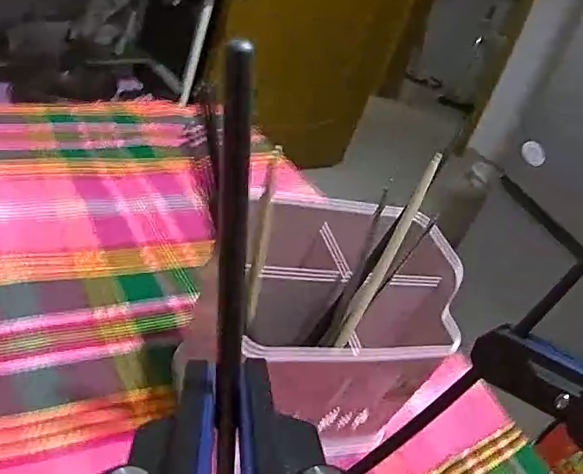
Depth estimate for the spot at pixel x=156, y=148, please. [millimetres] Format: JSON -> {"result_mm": 597}
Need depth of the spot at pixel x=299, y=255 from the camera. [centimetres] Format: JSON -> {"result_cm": 34.5}
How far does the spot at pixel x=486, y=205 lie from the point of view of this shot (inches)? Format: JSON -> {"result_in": 47.9}
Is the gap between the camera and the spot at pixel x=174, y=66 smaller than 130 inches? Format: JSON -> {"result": true}
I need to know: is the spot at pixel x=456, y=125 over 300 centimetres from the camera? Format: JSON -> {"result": true}
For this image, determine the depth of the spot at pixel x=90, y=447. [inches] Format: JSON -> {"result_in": 11.3}
